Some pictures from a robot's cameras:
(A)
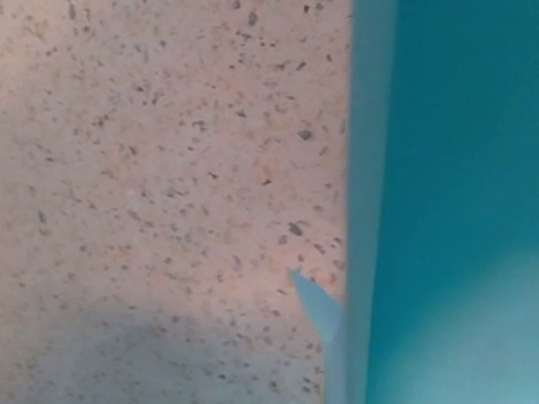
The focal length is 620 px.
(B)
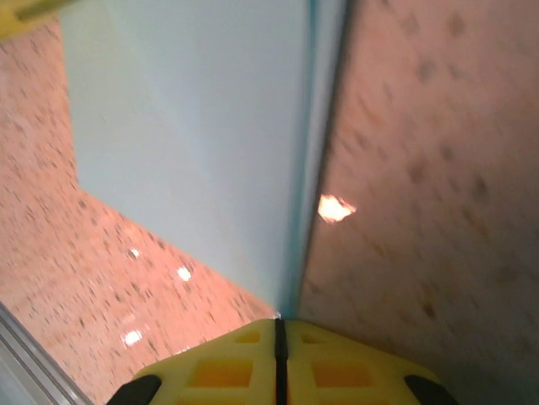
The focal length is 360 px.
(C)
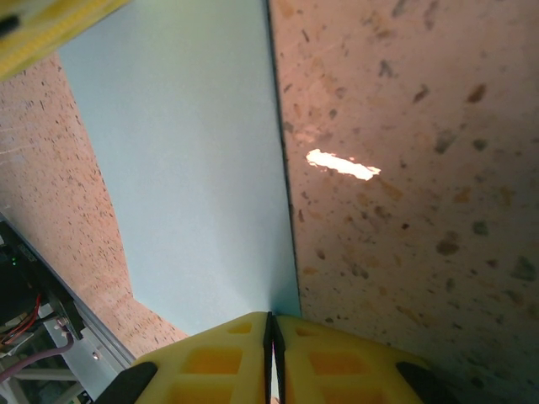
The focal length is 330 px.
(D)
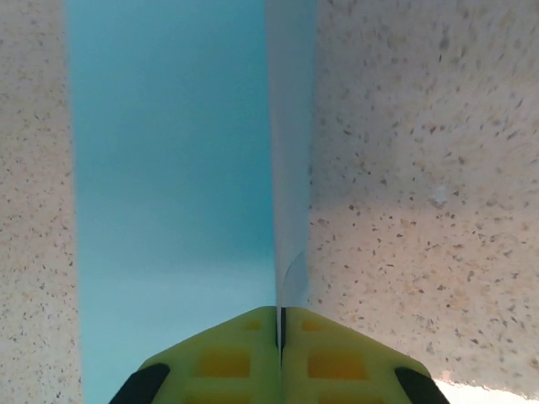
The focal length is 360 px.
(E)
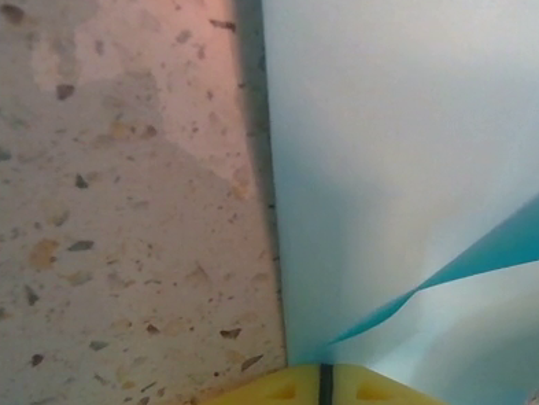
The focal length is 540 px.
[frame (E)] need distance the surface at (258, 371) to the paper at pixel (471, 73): 0.059 m.
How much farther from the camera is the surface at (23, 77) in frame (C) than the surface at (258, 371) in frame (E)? 0.058 m.
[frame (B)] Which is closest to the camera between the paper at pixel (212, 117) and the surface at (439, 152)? The surface at (439, 152).
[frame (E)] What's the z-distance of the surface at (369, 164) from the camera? 0.081 m.
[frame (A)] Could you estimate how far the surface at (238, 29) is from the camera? 0.175 m.
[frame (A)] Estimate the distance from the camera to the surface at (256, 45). 0.171 m.
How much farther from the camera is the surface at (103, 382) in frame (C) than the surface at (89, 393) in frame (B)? 0.209 m.
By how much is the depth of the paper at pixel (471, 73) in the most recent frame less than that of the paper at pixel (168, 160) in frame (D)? 0.126 m.
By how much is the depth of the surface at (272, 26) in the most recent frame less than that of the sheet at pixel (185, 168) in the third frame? 0.025 m.
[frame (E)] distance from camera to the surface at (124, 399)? 0.077 m.
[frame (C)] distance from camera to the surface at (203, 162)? 0.084 m.
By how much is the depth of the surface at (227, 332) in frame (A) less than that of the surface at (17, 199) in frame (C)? 0.093 m.
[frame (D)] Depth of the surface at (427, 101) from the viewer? 0.162 m.
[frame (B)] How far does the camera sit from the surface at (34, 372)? 0.262 m.
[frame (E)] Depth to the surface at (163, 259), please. 0.071 m.
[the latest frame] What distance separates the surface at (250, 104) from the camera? 0.067 m.
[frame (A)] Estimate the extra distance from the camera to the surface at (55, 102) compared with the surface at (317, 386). 0.067 m.
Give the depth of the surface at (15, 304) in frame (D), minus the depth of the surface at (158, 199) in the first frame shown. 0.069 m.
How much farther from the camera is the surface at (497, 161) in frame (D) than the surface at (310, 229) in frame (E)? 0.071 m.
